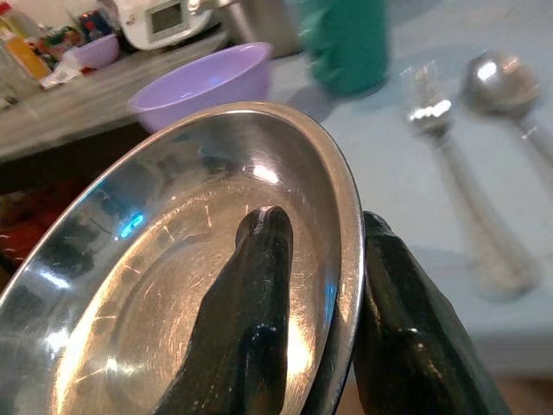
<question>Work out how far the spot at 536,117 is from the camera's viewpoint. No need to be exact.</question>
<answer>9 inches</answer>
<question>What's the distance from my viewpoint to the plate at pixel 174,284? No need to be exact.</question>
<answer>6 inches</answer>
